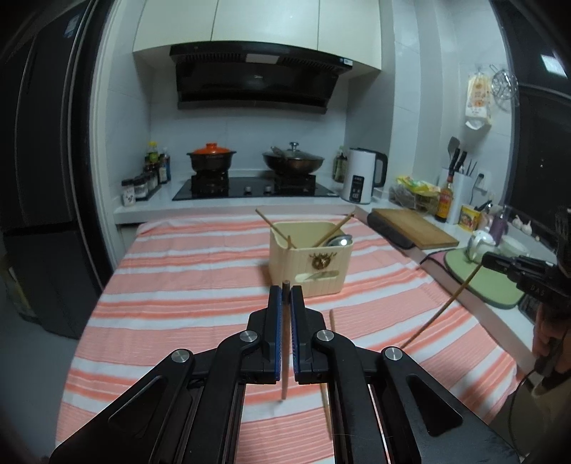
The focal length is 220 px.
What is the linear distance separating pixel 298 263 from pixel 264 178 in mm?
924

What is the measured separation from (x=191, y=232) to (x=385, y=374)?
72.6cm

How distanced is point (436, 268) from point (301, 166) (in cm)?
74.3

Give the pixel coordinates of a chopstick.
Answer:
[284, 378]

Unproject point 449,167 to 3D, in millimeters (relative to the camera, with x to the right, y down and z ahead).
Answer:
(791, -326, 793)

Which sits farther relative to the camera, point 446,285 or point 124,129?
point 124,129

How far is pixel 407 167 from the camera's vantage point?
102.0cm

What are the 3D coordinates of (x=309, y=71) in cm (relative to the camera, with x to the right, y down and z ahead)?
(14.3, -89.4, 94.8)

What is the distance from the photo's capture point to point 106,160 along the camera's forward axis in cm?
59.3

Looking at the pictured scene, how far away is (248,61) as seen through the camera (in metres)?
0.847

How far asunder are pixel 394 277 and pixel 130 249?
78.3 cm

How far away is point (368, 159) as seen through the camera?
0.858 m

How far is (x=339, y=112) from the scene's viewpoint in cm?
128.5

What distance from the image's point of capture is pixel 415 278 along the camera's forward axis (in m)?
0.522

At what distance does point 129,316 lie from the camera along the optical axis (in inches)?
13.51

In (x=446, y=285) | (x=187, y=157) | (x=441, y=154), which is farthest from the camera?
(x=187, y=157)

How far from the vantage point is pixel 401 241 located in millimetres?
648

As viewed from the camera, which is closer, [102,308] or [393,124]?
[102,308]
